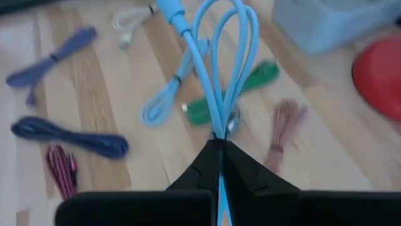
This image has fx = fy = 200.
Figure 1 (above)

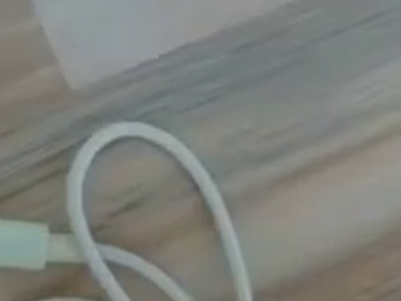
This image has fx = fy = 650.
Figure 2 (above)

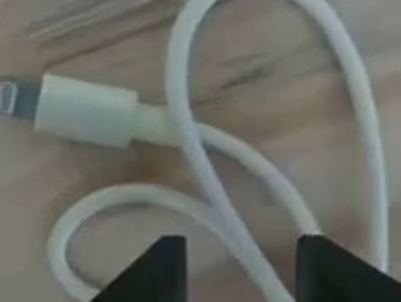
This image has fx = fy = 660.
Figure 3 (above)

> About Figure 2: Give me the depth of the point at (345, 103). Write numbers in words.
Sixteen centimetres
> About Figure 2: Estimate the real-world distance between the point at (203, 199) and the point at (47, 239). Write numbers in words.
Four centimetres
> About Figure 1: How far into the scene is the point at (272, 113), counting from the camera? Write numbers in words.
Twenty-eight centimetres
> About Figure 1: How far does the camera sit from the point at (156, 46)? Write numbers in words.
Thirty-five centimetres
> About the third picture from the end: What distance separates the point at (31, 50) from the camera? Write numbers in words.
Thirty-six centimetres
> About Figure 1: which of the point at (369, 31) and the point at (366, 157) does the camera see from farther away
The point at (369, 31)
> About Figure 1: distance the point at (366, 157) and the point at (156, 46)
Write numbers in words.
Thirty-four centimetres
